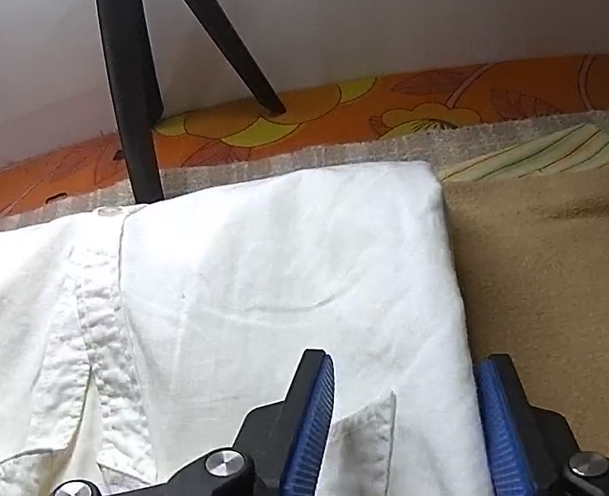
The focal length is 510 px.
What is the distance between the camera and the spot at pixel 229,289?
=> The camera is 158 mm from the spot at pixel 229,289.
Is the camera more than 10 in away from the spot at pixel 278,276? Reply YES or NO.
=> NO
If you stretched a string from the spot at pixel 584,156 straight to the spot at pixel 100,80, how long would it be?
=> About 304 mm, straight-line.
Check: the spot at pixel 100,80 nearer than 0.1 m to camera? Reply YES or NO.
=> NO
